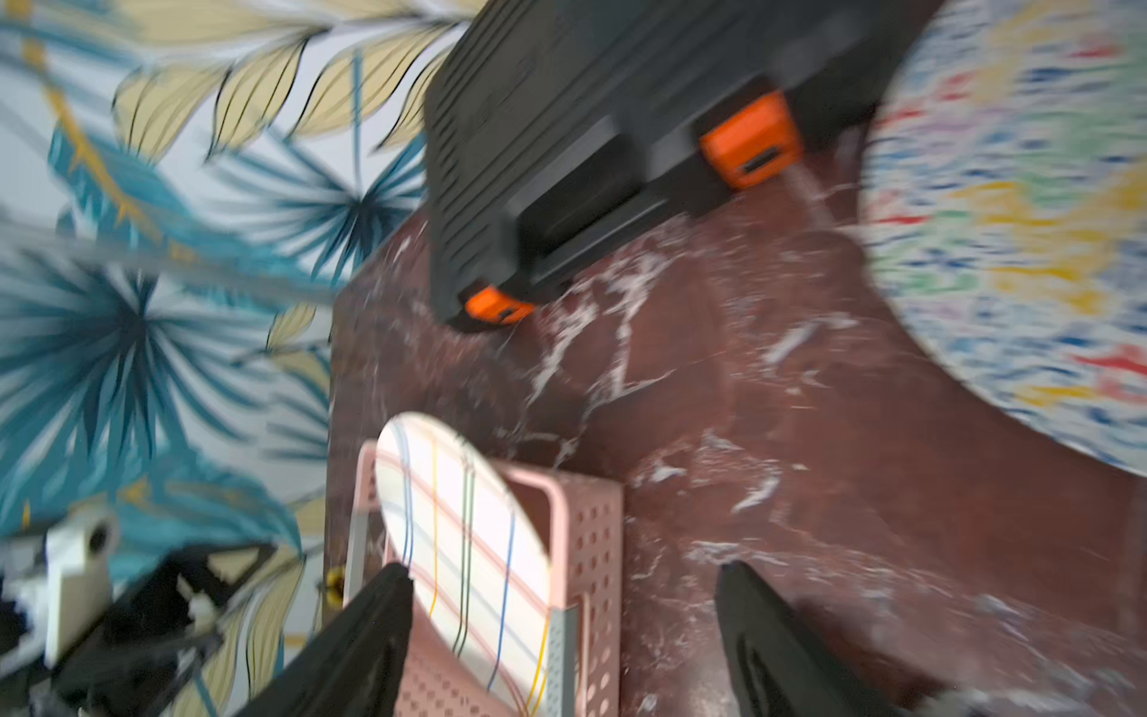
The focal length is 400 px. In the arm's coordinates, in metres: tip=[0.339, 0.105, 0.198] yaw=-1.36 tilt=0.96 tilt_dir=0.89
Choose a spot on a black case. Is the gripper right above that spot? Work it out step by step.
Black case: pixel (579, 93)
Where the gripper would land: (785, 509)
Error right in the picture ≈ -0.081 m
Error up in the picture ≈ 0.254 m
Picture right, in the arm's axes = (cos(yaw), sin(yaw)) = (cos(-1.36), sin(-1.36)) = (0.209, -0.978)
Picture up, in the arm's axes = (-sin(yaw), cos(yaw)) = (0.978, 0.209)
Move = error right × picture right + error up × picture up = -0.081 × (0.209, -0.978) + 0.254 × (0.978, 0.209) = (0.231, 0.132) m
Goal = tip + move = (0.339, 0.105) + (0.231, 0.132) = (0.570, 0.237) m
Distance to move = √(0.231² + 0.132²) = 0.266 m
Lined up (within 0.02 m)? 0.266 ≥ 0.02, so no
